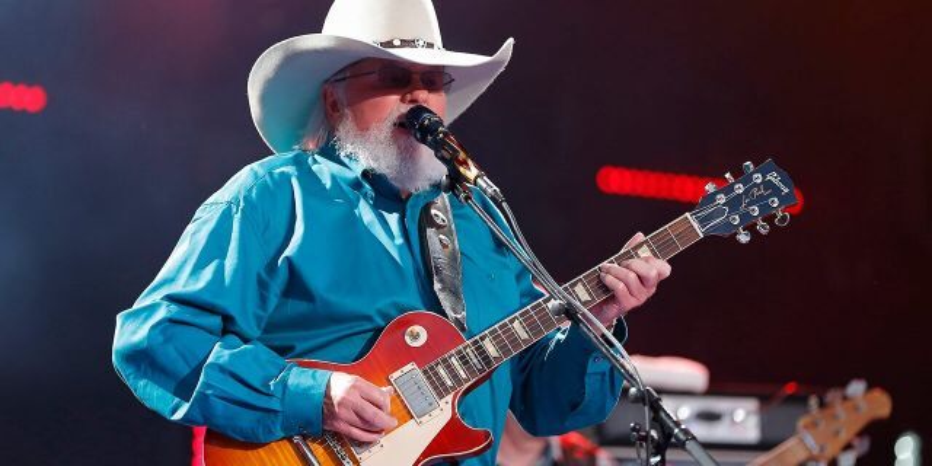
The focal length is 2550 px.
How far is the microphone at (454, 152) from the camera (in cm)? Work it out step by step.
Edge pixels: (417, 105), (497, 202)
Physical size parallel to the image plane ≈ 26.9 cm
Size in the image = √((497 - 417)² + (202 - 105)²) = 126 px
Depth = focal length × physical size / size in the image = 2550 × 26.9 / 126 = 544.4 cm
